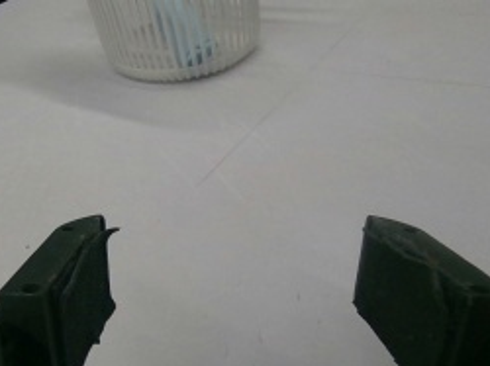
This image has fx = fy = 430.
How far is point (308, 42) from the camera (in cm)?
31.7
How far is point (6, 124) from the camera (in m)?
0.31
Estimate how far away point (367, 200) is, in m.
0.19
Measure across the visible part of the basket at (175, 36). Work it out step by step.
Actual size ≈ 11.9 cm
Opposite edges: (100, 41), (259, 41)
Apparent size = 259 − 100 = 159 px
